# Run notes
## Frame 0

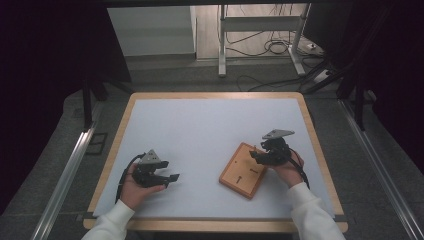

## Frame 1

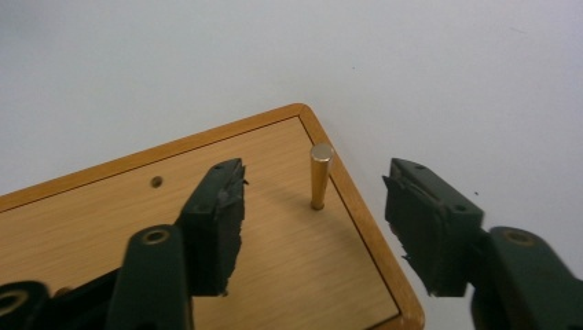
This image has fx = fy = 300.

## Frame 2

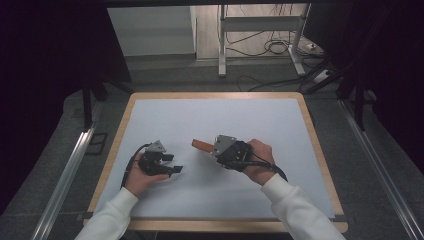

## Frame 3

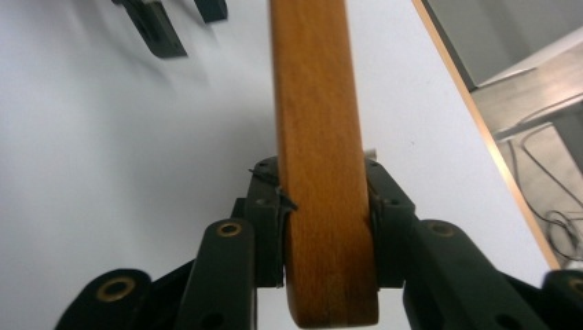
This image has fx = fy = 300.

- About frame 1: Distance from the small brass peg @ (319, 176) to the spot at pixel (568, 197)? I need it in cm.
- About 14.2 cm
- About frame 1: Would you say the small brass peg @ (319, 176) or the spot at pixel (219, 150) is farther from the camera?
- The spot at pixel (219, 150)
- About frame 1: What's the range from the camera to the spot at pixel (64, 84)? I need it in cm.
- About 20.5 cm
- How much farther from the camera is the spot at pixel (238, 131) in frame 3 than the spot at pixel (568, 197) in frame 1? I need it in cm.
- 8.3 cm
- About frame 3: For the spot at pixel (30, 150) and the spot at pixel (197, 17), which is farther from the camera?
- The spot at pixel (197, 17)
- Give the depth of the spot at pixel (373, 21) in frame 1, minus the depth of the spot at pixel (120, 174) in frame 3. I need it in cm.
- 3.5 cm
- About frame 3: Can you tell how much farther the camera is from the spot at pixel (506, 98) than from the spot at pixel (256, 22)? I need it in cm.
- About 148.8 cm
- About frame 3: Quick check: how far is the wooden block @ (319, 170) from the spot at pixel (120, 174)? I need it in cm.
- About 16.5 cm
